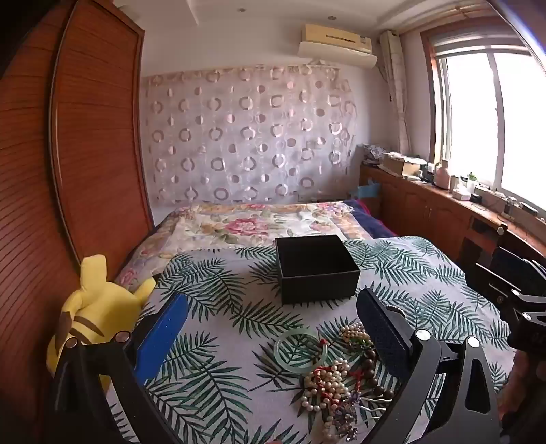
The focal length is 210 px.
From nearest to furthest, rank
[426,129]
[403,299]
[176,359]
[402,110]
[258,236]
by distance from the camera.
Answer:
[176,359]
[403,299]
[258,236]
[426,129]
[402,110]

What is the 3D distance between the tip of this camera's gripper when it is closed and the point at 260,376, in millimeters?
164

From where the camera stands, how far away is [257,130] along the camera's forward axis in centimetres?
193.6

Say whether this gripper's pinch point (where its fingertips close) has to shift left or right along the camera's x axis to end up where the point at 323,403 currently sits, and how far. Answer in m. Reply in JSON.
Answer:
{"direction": "right", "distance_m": 0.057}

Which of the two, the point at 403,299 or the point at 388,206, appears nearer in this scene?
the point at 403,299

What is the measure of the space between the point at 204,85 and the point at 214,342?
223.2 centimetres

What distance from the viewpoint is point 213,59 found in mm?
1540

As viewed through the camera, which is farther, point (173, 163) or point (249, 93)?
point (173, 163)

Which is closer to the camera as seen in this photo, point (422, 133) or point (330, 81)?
point (422, 133)

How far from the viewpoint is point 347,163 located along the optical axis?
7.093 feet

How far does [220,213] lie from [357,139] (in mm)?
1723

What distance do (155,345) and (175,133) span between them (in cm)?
226.6

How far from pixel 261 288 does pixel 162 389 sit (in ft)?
0.784

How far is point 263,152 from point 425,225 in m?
1.653

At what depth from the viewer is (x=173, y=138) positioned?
184.5 centimetres

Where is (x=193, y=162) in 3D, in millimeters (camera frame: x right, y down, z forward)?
(-822, -723, 1987)

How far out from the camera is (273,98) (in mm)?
1805

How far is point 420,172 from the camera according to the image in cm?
151.5

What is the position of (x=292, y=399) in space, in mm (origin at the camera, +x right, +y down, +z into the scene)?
(23, 189, 183)

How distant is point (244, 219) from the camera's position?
1.370 m

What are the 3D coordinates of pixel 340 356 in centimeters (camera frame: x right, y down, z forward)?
(8.9, 16.2, 23.2)

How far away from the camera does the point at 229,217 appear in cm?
140.9

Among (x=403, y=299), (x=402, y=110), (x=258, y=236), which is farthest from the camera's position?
(x=402, y=110)

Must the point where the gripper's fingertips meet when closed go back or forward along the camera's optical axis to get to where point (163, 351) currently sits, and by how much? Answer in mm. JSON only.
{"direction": "back", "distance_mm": 56}

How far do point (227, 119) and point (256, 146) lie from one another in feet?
1.386

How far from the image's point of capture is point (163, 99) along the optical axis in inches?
64.44

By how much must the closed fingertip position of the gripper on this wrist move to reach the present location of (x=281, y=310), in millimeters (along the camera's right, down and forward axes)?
(14, 89, 184)
